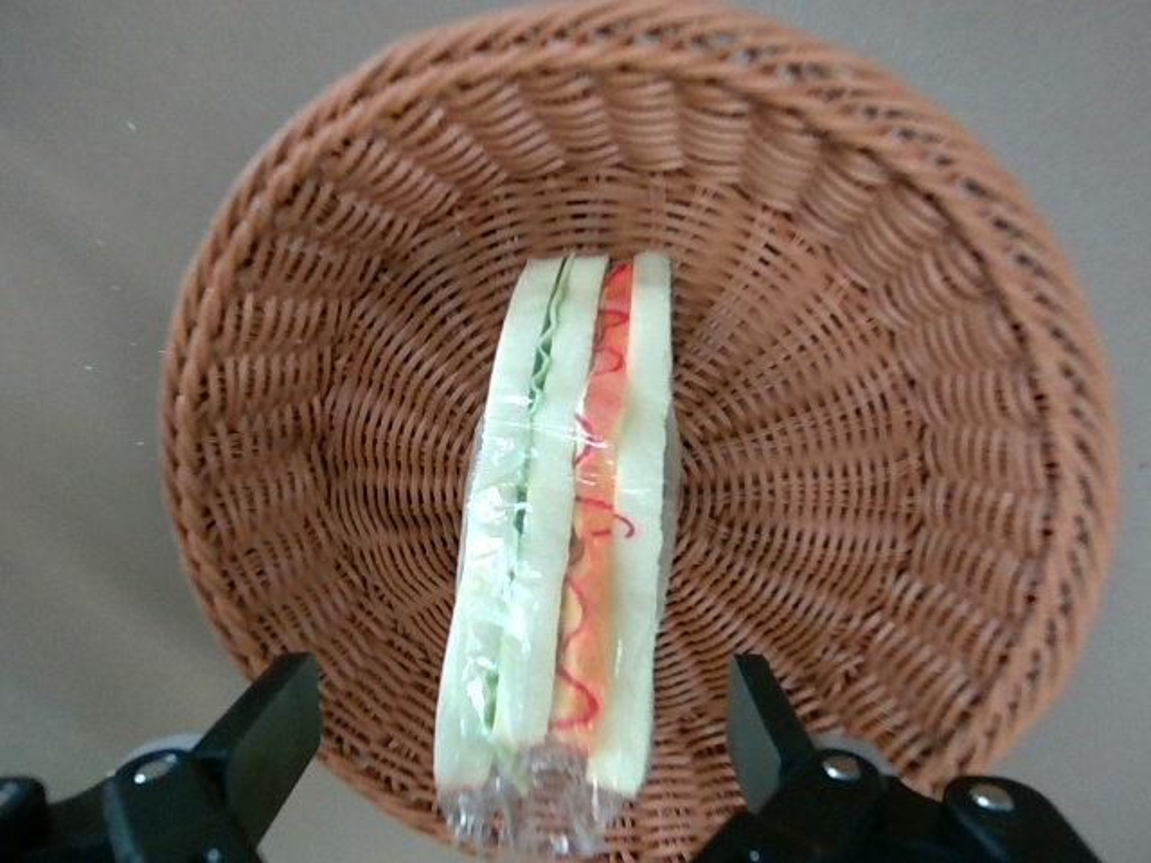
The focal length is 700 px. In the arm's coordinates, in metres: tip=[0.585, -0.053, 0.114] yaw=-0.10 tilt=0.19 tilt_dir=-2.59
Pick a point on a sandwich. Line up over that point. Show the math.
Sandwich: at (567, 558)
Where the gripper would land: (528, 664)
Gap right in the picture ≈ 0.009 m
Gap up in the picture ≈ 0.023 m
Picture right, in the arm's axes = (cos(yaw), sin(yaw)) = (cos(-0.10), sin(-0.10)) = (0.995, -0.100)
Picture up, in the arm's axes = (-sin(yaw), cos(yaw)) = (0.100, 0.995)
Move = gap right · picture right + gap up · picture up = 0.009 · (0.995, -0.100) + 0.023 · (0.100, 0.995) = (0.011, 0.022) m
Target = tip + move = (0.585, -0.053) + (0.011, 0.022) = (0.596, -0.031) m
Distance to move = √(0.011² + 0.022²) = 0.025 m
Lined up before the move (within 0.02 m)? 0.025 ≥ 0.02, so no
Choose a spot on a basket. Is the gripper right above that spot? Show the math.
Basket: at (864, 452)
Where the gripper would land: (528, 664)
Gap right in the picture ≈ 0.096 m
Gap up in the picture ≈ 0.025 m
Picture right, in the arm's axes = (cos(yaw), sin(yaw)) = (cos(-0.10), sin(-0.10)) = (0.995, -0.100)
Picture up, in the arm's axes = (-sin(yaw), cos(yaw)) = (0.100, 0.995)
Move = gap right · picture right + gap up · picture up = 0.096 · (0.995, -0.100) + 0.025 · (0.100, 0.995) = (0.098, 0.015) m
Target = tip + move = (0.585, -0.053) + (0.098, 0.015) = (0.683, -0.038) m
Distance to move = √(0.098² + 0.015²) = 0.099 m
Lined up (within 0.02 m)? 0.099 ≥ 0.02, so no
